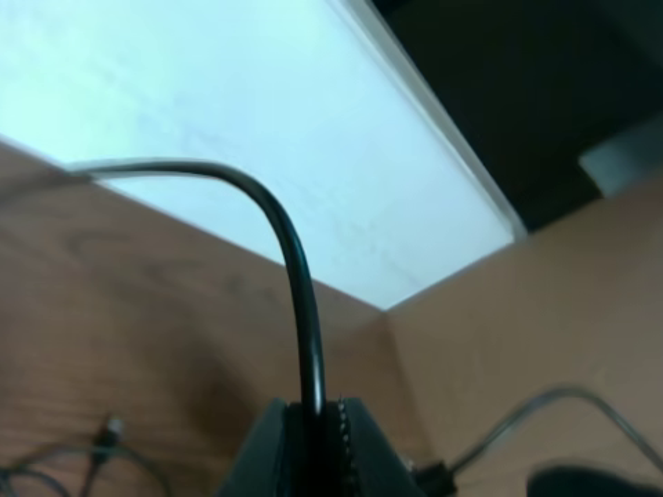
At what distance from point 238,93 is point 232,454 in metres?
0.42

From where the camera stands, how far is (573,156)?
848 millimetres

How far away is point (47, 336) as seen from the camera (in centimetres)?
39.9

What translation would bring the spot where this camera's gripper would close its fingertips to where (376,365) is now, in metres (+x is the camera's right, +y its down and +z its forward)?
(0.100, 0.215, 0.870)

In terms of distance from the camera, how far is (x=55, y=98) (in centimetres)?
44.9

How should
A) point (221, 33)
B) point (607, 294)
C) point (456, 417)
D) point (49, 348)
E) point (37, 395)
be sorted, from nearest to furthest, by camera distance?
point (37, 395), point (49, 348), point (221, 33), point (607, 294), point (456, 417)

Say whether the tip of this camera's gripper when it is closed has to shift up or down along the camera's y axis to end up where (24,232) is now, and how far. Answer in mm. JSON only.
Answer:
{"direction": "up", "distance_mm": 50}

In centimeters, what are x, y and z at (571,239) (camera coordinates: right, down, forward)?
(49.6, -1.9, 95.2)

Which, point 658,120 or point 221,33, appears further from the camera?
point 658,120

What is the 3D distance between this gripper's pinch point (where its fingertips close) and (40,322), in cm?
40.5

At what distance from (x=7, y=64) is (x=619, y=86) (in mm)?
836

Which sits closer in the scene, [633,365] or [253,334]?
[253,334]

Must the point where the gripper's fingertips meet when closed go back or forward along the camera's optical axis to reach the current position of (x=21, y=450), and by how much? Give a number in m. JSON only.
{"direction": "forward", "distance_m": 0.243}

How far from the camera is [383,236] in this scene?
864mm

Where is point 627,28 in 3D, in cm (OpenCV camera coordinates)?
(41.4, -30.9, 64.4)

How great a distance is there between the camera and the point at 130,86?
1.524ft

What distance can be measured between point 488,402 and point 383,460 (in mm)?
972

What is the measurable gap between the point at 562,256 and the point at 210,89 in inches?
31.00

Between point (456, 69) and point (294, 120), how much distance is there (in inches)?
9.16

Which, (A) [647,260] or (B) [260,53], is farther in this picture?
(A) [647,260]

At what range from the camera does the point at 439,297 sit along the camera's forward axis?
1078 mm

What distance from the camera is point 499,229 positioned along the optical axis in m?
0.97

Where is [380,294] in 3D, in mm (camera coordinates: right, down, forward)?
(114, 109, 1067)

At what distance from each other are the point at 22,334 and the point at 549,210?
958mm

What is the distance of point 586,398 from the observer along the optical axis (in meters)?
0.84

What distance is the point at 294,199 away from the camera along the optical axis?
2.279ft

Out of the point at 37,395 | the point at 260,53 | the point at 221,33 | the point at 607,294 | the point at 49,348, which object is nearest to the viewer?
the point at 37,395
